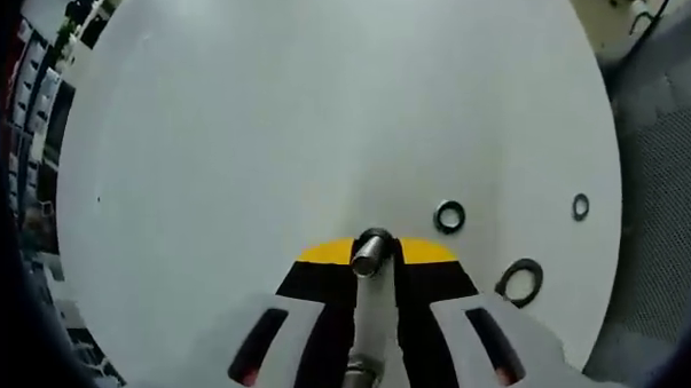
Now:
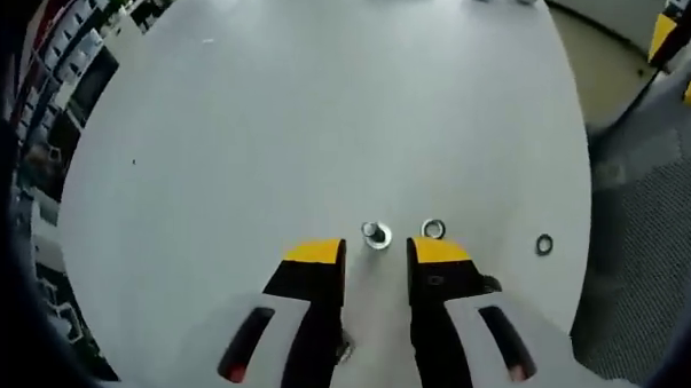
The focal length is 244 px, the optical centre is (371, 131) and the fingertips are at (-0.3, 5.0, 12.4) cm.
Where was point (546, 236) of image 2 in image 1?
[581, 196]
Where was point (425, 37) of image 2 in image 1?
out of view
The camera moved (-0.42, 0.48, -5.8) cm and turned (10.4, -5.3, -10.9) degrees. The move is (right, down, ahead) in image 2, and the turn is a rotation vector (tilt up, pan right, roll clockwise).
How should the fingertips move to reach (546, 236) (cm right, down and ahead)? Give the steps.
Same point in image 1: (581, 196)
Lens distortion: too large to triangulate
Estimated depth ≈ 15.5 cm
Right of the camera ≈ 15.1 cm
Down from the camera ≈ 9.0 cm
From the fingertips = (right, down, depth) − fingertips = (15.1, 9.0, 15.5) − (-0.3, 5.0, 12.4) = (15.4, 4.0, 3.1) cm
Between the fingers? no
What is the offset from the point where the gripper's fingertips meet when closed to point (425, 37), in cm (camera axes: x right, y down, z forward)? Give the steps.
Same point in image 1: out of view, so can't triangulate
Estimated depth ≈ 28.6 cm
Right of the camera ≈ 6.8 cm
Down from the camera ≈ -12.0 cm
From the fingertips = (right, down, depth) − fingertips = (6.8, -12.0, 28.6) − (-0.3, 5.0, 12.4) = (7.1, -17.0, 16.2) cm
Between the fingers? no
